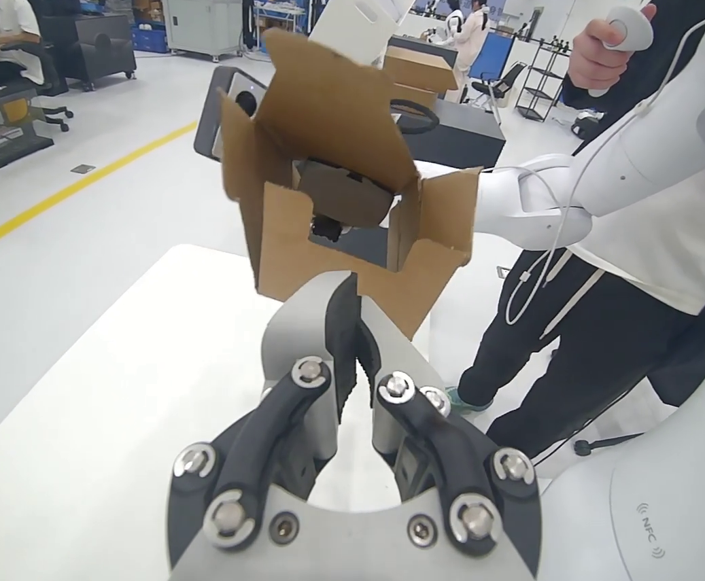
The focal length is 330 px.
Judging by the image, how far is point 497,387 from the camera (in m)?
1.12

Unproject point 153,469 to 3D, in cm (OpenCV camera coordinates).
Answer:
(-26.5, 23.8, 41.0)

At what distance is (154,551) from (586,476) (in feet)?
1.58

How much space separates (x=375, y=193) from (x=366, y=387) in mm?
417

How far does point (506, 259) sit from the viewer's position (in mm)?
2207

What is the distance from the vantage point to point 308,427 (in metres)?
0.08

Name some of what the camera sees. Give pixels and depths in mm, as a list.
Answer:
- carton (336, 137): 151 mm

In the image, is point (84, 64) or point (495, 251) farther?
point (84, 64)

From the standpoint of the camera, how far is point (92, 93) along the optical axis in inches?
131.92

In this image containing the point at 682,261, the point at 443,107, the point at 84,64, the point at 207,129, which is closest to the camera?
the point at 207,129

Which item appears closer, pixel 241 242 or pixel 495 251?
pixel 241 242

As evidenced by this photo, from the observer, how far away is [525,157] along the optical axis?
13.198 feet

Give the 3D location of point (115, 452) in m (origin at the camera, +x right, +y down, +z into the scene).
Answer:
(-0.322, 0.219, 0.417)

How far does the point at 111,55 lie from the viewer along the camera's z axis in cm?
344.7

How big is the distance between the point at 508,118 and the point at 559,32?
7.856 ft

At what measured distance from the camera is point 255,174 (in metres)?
0.15

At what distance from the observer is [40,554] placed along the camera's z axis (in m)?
0.32

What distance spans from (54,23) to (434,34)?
13.936 feet
